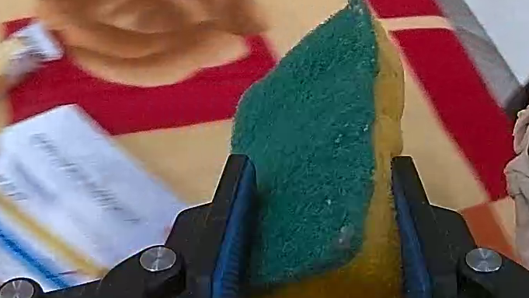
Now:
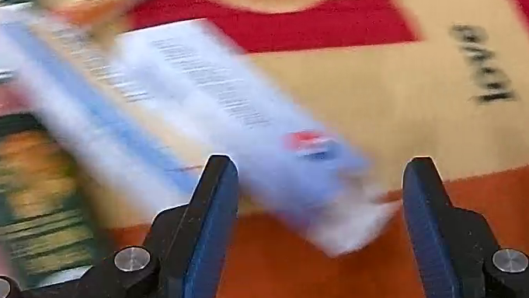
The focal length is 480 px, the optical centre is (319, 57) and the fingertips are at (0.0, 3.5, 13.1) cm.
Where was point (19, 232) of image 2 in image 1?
out of view
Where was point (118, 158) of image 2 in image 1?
[0, 266]
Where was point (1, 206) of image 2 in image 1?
out of view
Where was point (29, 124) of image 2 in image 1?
out of view
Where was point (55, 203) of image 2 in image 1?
out of view
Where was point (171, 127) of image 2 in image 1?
[49, 230]
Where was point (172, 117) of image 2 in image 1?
[51, 218]
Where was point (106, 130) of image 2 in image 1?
out of view
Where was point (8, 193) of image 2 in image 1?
out of view
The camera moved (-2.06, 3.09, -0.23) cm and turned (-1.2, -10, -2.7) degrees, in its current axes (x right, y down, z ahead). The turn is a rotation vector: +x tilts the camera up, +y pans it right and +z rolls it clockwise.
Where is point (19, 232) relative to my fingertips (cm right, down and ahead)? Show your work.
Same point in image 1: out of view, so can't triangulate
Estimated depth ≈ 14.0 cm
Right of the camera ≈ -10.8 cm
Down from the camera ≈ 6.3 cm
Offset = (right, down, depth) - fingertips = (-10.8, 6.3, 14.0) - (0.0, 3.5, 13.1) = (-10.8, 2.8, 0.9) cm
If I closed now, would that point be between the fingertips? no
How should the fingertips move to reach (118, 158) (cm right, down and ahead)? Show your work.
Same point in image 1: (0, 266)
Lens distortion: too large to triangulate
Estimated depth ≈ 15.3 cm
Right of the camera ≈ -6.9 cm
Down from the camera ≈ 3.5 cm
Offset = (right, down, depth) - fingertips = (-6.9, 3.5, 15.3) - (0.0, 3.5, 13.1) = (-6.9, 0.0, 2.2) cm
If I closed now, would that point be between the fingertips? no
